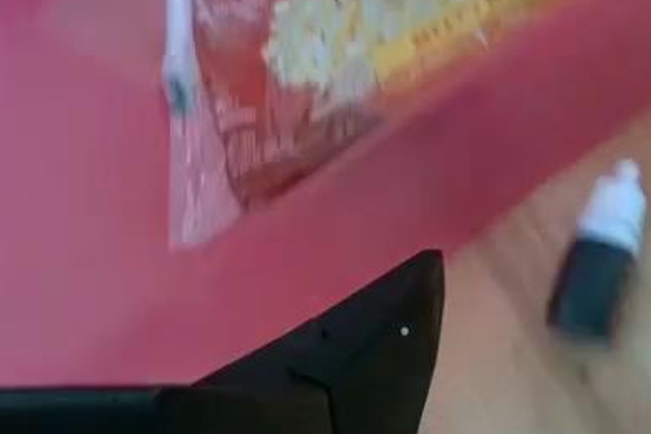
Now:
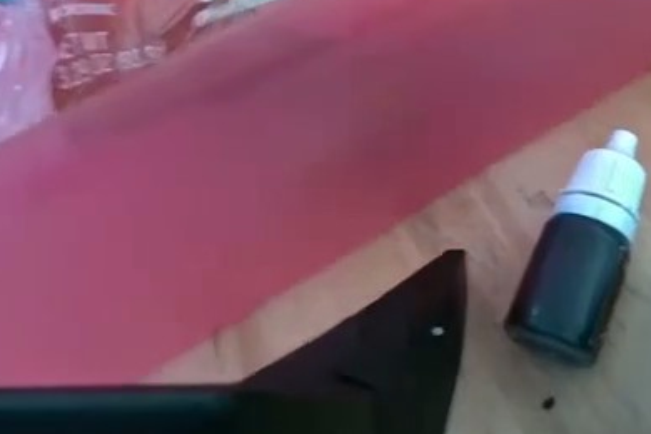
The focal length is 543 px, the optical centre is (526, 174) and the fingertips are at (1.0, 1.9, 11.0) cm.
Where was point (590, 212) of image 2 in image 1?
[602, 232]
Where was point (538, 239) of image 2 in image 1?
[564, 251]
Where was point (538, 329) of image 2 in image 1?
[566, 321]
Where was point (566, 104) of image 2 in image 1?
[585, 143]
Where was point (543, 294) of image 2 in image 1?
[569, 295]
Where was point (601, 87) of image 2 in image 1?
[610, 123]
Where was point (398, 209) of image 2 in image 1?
[466, 236]
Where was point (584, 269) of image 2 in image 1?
[597, 273]
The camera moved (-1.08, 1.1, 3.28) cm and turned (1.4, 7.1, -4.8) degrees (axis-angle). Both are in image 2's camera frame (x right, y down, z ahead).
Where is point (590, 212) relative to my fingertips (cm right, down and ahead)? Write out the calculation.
Match in image 1: (602, 232)
Lens distortion: small
With the camera's turn undone = (602, 232) rotated by (-1.4, -7.1, 4.8) degrees = (529, 248)
Disparity in x = 529 - 590 = -61 px
Pixels from centre = 529 - 526 = 3 px
Depth = (focal length * move right - pixels from centre * move ahead) / disparity = (543 * (-1.08) - 3 * 3.28) / (-61) = (-586.44 - 9.84) / (-61) = -596.28 / (-61) = 9.8 cm
Right of the camera = (x - centre x) * depth / focal length = (590 - 526) * 9.8 / 543 = 1.2 cm
Down from the camera = (y - centre y) * depth / focal length = (212 - 174) * 9.8 / 543 = 0.7 cm
From the fingertips = (right, down, depth) - fingertips = (1.2, 0.7, 9.8) - (1.0, 1.9, 11.0) = (0.2, -1.2, -1.2) cm
Between the fingers? maybe
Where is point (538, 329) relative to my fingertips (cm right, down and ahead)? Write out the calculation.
Match in image 1: (566, 321)
Lens distortion: small
With the camera's turn undone = (566, 321) rotated by (-1.4, -7.1, 4.8) degrees = (486, 335)
Disparity in x = 486 - 538 = -52 px
Pixels from centre = 486 - 526 = -40 px
Depth = (focal length * move right - pixels from centre * move ahead) / disparity = (543 * (-1.08) - (-40) * 3.28) / (-52) = (-586.44 - (-131.2)) / (-52) = -455.24 / (-52) = 8.8 cm
Right of the camera = (x - centre x) * depth / focal length = (538 - 526) * 8.8 / 543 = 0.2 cm
Down from the camera = (y - centre y) * depth / focal length = (329 - 174) * 8.8 / 543 = 2.5 cm
From the fingertips = (right, down, depth) - fingertips = (0.2, 2.5, 8.8) - (1.0, 1.9, 11.0) = (-0.8, 0.6, -2.2) cm
Between the fingers? yes
